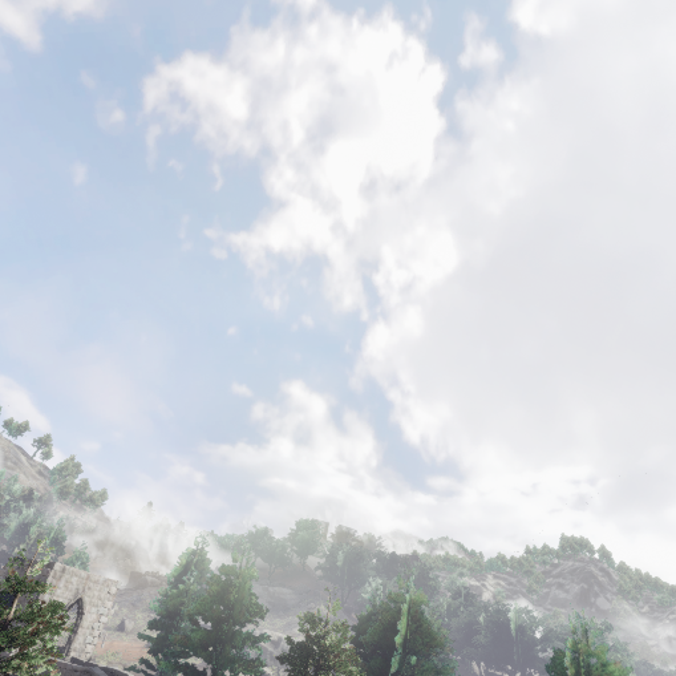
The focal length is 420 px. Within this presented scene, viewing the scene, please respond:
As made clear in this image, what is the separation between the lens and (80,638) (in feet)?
87.1

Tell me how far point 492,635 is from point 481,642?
1.85 metres

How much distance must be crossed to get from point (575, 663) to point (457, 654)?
64345 millimetres

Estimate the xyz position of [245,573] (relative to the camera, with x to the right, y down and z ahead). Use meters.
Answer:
(-5.73, 14.39, 25.40)

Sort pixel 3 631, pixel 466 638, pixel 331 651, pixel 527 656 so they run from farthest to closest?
pixel 466 638 > pixel 527 656 > pixel 331 651 > pixel 3 631

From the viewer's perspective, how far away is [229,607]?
2450 cm

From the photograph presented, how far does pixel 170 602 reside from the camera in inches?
1202

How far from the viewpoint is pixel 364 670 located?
2585 cm

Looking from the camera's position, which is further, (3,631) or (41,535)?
(41,535)

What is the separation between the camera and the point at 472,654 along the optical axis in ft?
203

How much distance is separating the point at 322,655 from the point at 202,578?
28.4 meters

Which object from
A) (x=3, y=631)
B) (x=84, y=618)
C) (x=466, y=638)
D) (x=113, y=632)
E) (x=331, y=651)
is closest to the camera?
(x=3, y=631)

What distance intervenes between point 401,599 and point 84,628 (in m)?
20.8

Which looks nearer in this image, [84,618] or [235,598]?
[235,598]

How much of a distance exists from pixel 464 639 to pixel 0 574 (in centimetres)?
6939

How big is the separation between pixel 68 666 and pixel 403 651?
737 inches

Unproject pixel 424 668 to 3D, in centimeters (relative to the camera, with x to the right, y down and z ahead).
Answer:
(500, 1957, 2484)

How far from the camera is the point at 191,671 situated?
873 inches

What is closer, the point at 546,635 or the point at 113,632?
the point at 113,632

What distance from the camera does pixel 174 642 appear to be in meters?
22.4

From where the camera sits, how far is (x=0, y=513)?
64906 millimetres

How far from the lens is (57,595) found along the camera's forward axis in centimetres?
2548

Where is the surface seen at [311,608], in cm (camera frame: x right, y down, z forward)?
(-510, 4995, 7686)
